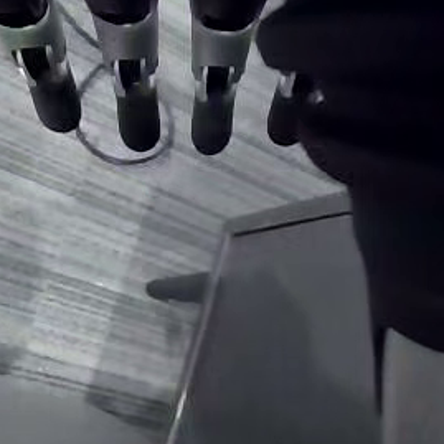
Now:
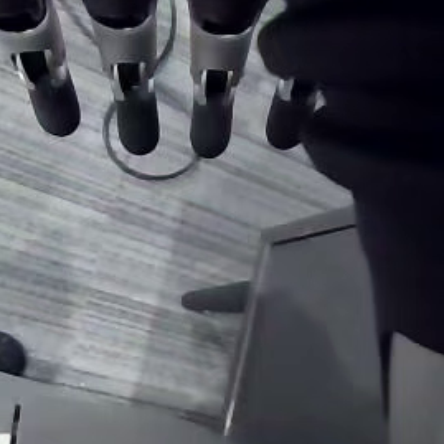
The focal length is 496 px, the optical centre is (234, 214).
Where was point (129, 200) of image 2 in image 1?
[97, 184]
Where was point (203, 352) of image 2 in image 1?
[165, 341]
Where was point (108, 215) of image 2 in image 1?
[74, 198]
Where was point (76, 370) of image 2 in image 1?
[35, 354]
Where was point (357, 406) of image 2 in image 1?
[306, 402]
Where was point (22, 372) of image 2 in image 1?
out of view
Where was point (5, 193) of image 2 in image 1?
out of view
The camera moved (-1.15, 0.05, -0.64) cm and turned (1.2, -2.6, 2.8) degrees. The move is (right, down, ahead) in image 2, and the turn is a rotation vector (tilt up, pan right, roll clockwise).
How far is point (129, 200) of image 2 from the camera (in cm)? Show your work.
Same point in image 1: (97, 184)
Lens distortion: small
Corrected for the turn = (97, 184) rotated by (-1.2, 2.6, -2.8) degrees = (120, 201)
Disparity in x = 120 − 129 = -9 px, too small to triangulate
Depth by eye ≈ 64.4 cm
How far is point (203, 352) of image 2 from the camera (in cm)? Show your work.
Same point in image 1: (165, 341)
Lens distortion: small
Corrected for the turn = (165, 341) rotated by (-1.2, 2.6, -2.8) degrees = (194, 354)
Disparity in x = 194 − 203 = -9 px, too small to triangulate
Depth by eye ≈ 67.1 cm
